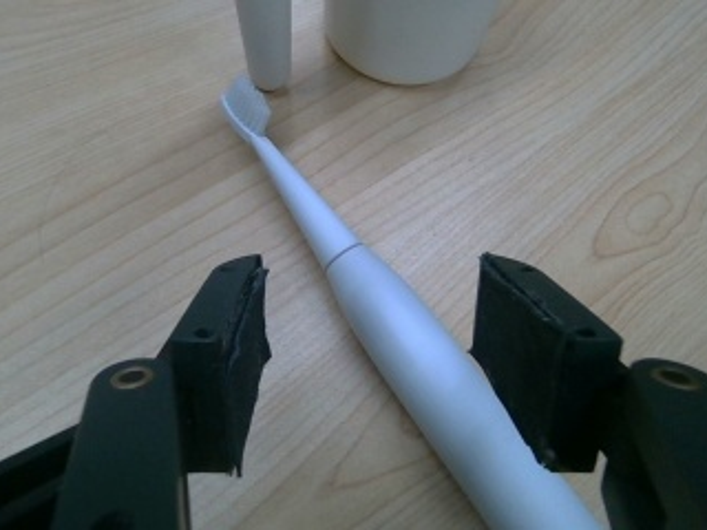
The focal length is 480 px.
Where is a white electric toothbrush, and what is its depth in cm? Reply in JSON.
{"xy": [405, 365], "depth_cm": 14.2}
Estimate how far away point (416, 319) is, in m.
0.145
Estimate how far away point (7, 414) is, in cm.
14.7
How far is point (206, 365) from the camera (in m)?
0.071
